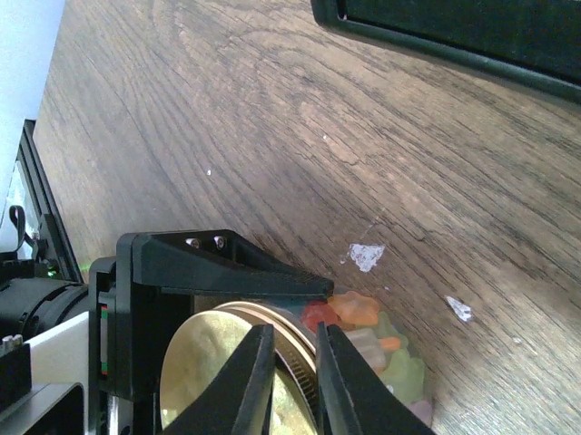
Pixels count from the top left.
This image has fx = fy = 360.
depth check: the surface at (302, 101) vs the surface at (468, 388), which is farther
Answer: Checking the surface at (302, 101) against the surface at (468, 388), the farther from the camera turns out to be the surface at (302, 101).
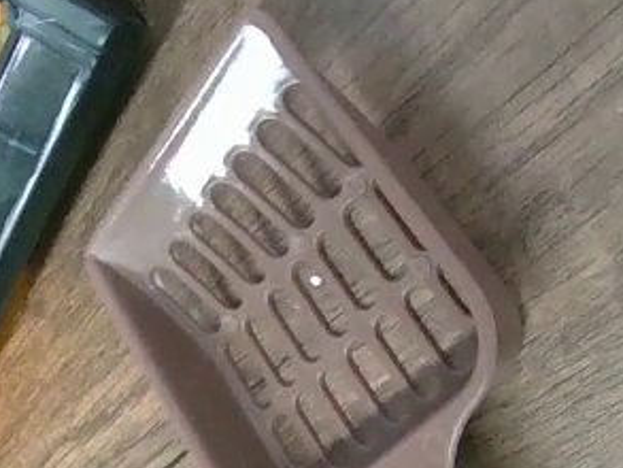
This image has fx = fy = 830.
depth check: the surface at (543, 101) vs the surface at (164, 315), which is farther
Answer: Checking the surface at (543, 101) against the surface at (164, 315), the farther from the camera turns out to be the surface at (164, 315).
